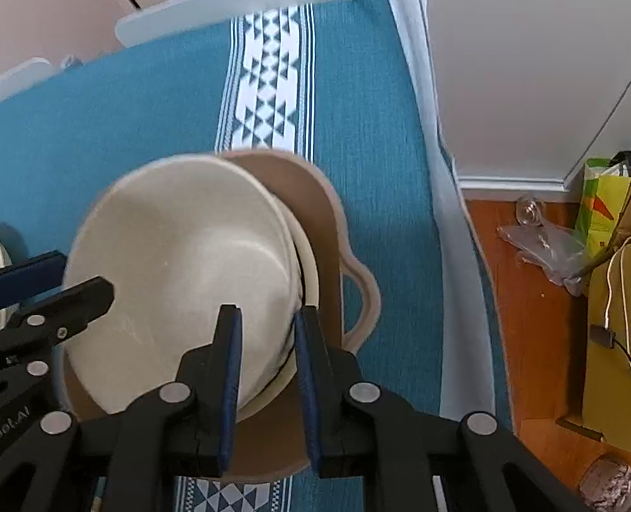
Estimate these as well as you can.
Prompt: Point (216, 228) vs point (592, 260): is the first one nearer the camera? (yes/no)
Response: Yes

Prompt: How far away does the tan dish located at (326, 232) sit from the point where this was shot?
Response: The distance from the camera to the tan dish located at (326, 232) is 14.9 cm.

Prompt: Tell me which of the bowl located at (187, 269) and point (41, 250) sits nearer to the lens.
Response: In this photo, of the bowl located at (187, 269) and point (41, 250), the one closer to the camera is the bowl located at (187, 269).

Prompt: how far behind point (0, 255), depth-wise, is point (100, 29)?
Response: How much farther point (100, 29) is than point (0, 255) from the camera: 80.7 cm.

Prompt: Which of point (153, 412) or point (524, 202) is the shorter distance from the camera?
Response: From the camera's viewpoint, the closer of point (153, 412) and point (524, 202) is point (153, 412).

